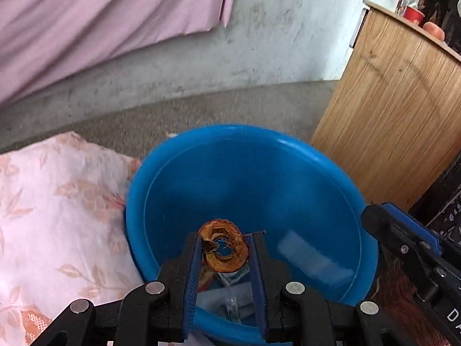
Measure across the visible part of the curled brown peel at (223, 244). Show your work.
Real span ≈ 2.9 cm
Edges: (218, 219), (230, 272)
Span in pixels = √((230 − 218)² + (272 − 219)²) = 54 px
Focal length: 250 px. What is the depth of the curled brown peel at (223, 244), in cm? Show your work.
Distance = focal length × real span ÷ span in pixels = 250 × 2.9 ÷ 54 = 13.4 cm
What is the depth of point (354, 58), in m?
0.56
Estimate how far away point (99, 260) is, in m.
0.15
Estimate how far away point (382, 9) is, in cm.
42.1
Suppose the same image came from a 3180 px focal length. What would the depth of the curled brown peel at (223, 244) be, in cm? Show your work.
Distance = focal length × real span ÷ span in pixels = 3180 × 2.9 ÷ 54 = 170.8 cm
